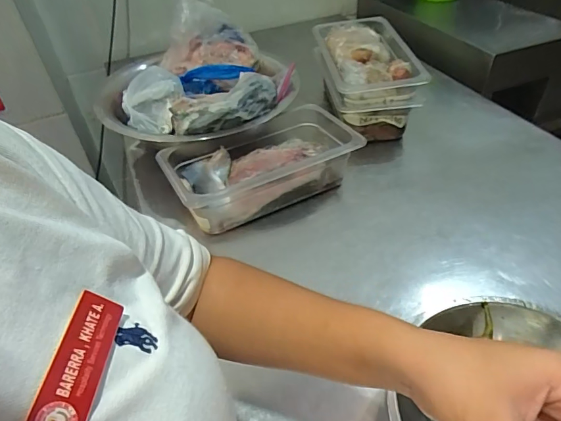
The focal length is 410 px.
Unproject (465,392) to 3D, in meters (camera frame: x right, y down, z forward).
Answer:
(0.092, 0.091, 0.204)

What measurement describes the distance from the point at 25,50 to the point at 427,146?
885 mm

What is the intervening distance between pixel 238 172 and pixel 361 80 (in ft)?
0.93

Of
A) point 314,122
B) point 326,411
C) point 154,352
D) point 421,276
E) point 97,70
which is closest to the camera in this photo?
point 154,352

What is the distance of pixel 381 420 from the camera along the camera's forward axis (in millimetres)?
432

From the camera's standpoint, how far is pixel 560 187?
2.261 feet

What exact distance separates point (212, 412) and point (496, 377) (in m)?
0.14

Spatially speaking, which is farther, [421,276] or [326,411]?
[421,276]

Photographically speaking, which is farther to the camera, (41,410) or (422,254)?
(422,254)

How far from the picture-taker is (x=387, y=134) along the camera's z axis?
32.62 inches

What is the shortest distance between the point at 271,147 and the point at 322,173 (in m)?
0.13

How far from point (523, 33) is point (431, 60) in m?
0.41

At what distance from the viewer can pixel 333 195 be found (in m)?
0.72

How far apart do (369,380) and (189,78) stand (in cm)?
76.1

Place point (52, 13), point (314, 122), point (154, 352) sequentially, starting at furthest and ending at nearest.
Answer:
1. point (52, 13)
2. point (314, 122)
3. point (154, 352)

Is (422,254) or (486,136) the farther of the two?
(486,136)

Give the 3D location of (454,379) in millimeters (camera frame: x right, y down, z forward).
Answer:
(89, 87, 210)

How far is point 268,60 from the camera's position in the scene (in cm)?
92.1

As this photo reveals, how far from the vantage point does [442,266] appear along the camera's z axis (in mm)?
588

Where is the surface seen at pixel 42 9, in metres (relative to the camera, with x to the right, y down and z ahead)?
(-0.642, -0.542, 1.105)

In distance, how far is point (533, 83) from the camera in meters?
1.11

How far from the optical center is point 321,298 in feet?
0.98

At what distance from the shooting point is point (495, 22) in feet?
4.17
